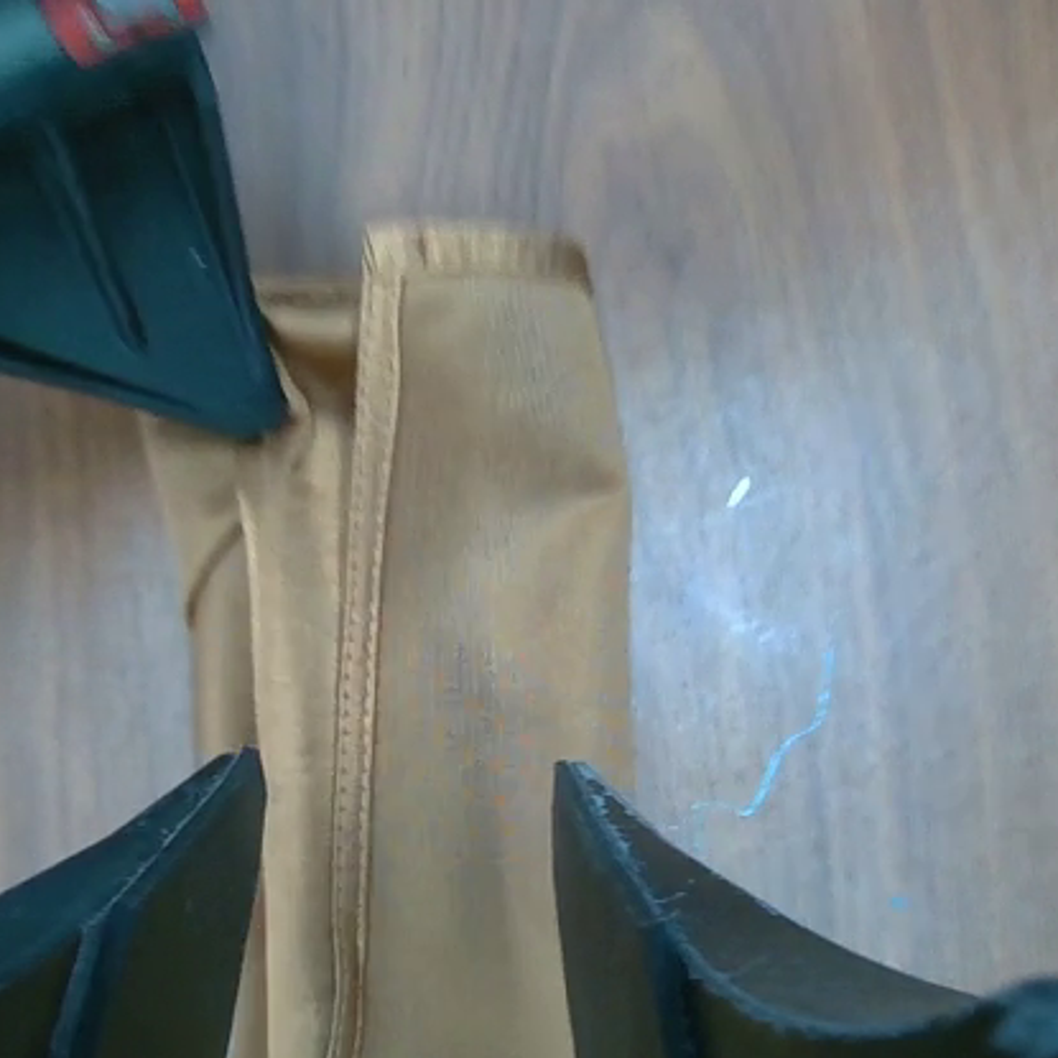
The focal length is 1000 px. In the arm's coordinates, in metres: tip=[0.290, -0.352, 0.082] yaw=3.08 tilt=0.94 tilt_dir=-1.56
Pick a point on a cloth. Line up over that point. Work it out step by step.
Cloth: at (406, 562)
Spot straight below the gripper: (446, 765)
Gap right in the image ~ -0.008 m
Gap up in the image ~ 0.042 m
Image right, in the arm's axes = (cos(yaw), sin(yaw)) = (cos(3.08), sin(3.08)) = (-0.998, 0.062)
Image up, in the arm's axes = (-sin(yaw), cos(yaw)) = (-0.062, -0.998)
Move = gap right * image right + gap up * image up = -0.008 * (-0.998, 0.062) + 0.042 * (-0.062, -0.998) = (0.005, -0.042) m
New position = tip + move = (0.290, -0.352) + (0.005, -0.042) = (0.295, -0.394) m
Length of the move = sqrt(0.005**2 + (-0.042)**2) = 0.042 m
Lined up before moving (within 0.02 m)? 0.042 >= 0.02, so no
